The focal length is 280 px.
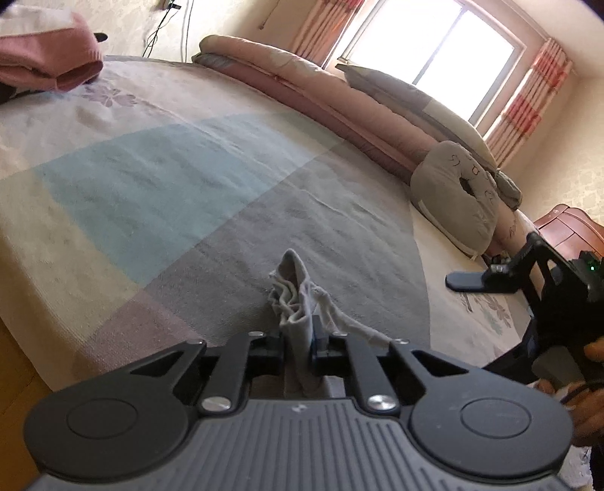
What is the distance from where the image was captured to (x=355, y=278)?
11.03 inches

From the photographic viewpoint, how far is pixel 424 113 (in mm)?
830

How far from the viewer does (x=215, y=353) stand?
9.1 centimetres

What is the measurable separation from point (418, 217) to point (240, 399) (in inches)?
25.34

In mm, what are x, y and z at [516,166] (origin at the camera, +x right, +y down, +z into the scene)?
(2121, -857, 2026)

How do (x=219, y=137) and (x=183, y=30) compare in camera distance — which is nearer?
(x=219, y=137)

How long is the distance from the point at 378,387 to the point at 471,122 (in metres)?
2.912

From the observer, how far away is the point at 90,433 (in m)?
0.038

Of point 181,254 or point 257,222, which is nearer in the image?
point 181,254

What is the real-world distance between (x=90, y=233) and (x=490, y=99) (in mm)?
3025

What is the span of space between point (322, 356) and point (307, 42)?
2702mm

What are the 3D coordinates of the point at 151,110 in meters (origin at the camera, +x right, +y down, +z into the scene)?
(-0.222, -0.217, 0.342)

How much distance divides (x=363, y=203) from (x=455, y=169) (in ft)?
1.467

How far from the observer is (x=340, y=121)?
0.859m

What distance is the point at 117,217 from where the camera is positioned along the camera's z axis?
18.0cm

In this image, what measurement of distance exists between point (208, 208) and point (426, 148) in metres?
0.808

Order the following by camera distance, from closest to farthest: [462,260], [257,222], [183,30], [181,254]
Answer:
[181,254], [257,222], [462,260], [183,30]

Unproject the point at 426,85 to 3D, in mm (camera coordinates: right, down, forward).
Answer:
(1218, -1600, 2116)

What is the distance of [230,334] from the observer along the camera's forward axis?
166mm

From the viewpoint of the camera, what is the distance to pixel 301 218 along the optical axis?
0.317 m

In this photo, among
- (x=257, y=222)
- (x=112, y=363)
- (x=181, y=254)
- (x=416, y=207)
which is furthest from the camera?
(x=416, y=207)

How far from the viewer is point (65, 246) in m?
0.138

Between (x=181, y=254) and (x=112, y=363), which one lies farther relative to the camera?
(x=181, y=254)
